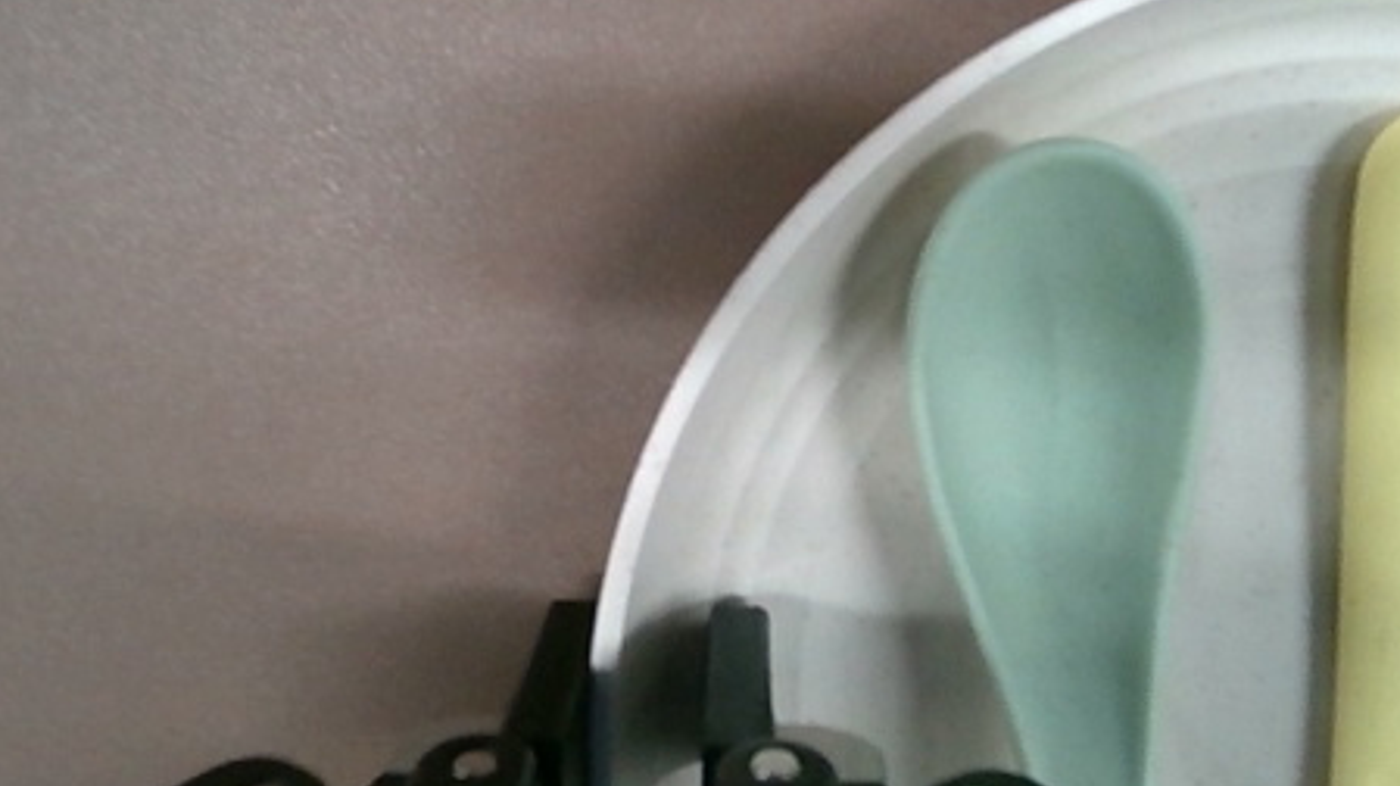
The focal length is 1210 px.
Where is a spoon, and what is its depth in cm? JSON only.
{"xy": [1064, 441], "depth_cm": 14.6}
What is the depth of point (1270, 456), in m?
0.151
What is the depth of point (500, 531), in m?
0.158
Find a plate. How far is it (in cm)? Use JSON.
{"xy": [784, 441], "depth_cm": 14.8}
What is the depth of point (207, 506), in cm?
15.7
